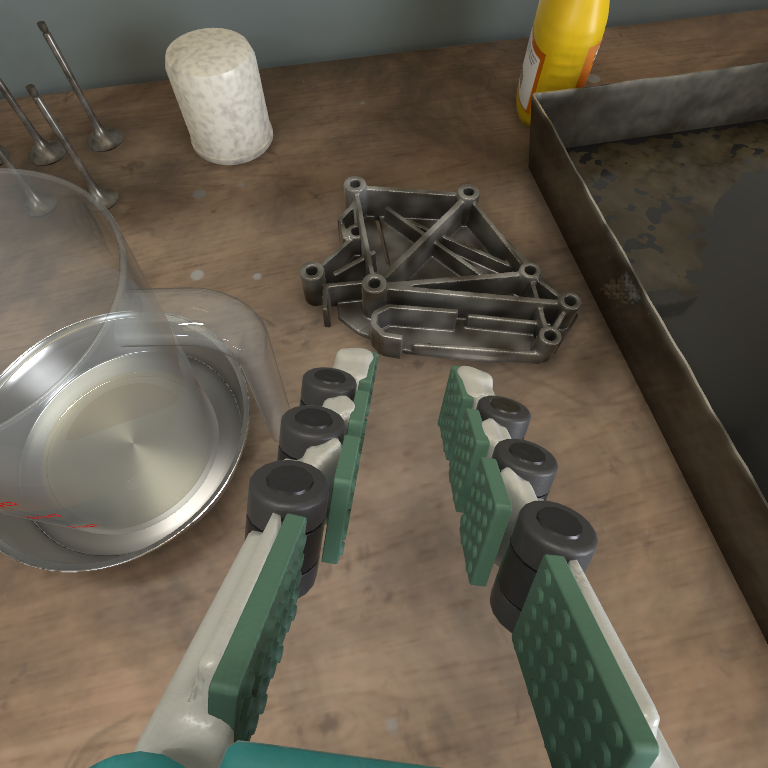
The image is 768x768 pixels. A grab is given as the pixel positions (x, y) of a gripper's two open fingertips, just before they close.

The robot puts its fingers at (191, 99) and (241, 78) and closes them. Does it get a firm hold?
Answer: No

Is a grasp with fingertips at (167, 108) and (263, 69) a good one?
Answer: Yes

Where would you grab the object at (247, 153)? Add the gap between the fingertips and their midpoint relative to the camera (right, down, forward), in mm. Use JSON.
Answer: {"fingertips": [[162, 100], [273, 79]], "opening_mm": 88, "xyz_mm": [-130, -231, 392]}

